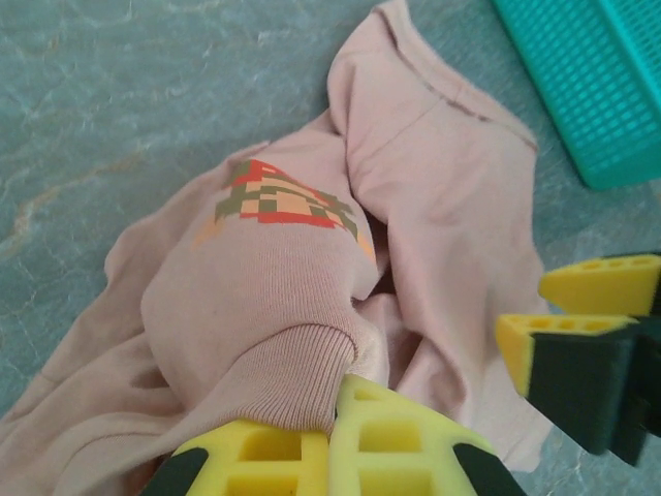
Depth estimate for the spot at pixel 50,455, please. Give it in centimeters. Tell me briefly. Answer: It's about 16.0 cm away.
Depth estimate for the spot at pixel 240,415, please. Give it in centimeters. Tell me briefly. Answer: It's about 6.9 cm away.
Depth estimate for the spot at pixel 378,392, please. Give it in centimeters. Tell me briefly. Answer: It's about 7.6 cm away.
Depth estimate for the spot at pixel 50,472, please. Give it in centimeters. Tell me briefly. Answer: It's about 15.6 cm away.
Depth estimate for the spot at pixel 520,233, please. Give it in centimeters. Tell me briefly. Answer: It's about 35.3 cm away.
